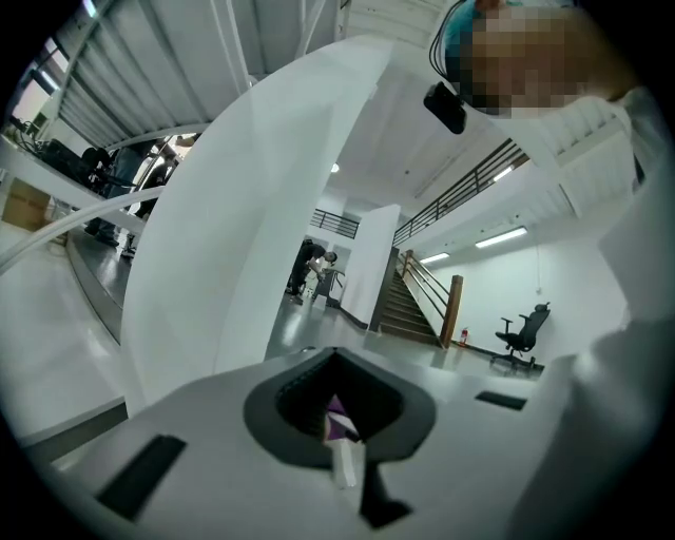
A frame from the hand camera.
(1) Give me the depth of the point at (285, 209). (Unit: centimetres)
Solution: 23.9 centimetres.
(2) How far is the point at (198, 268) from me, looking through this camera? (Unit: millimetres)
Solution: 151 millimetres.
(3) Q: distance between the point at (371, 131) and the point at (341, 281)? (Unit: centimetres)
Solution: 467.1 centimetres.
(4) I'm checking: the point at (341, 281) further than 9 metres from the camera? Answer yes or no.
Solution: No.
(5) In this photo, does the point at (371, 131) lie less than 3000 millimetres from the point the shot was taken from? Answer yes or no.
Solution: No.
